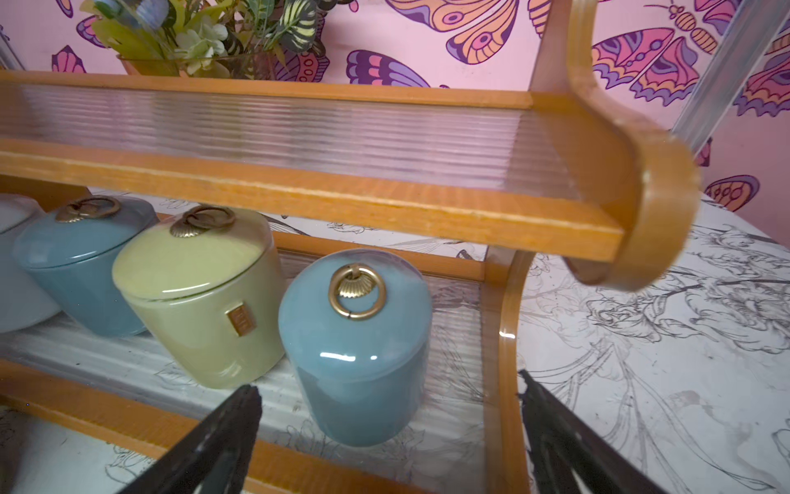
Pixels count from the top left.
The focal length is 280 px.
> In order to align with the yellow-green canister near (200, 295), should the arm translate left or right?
left
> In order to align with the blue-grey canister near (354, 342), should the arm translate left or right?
left
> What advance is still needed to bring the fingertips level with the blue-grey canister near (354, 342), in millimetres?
26
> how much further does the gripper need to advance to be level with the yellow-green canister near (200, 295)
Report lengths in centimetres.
5.3
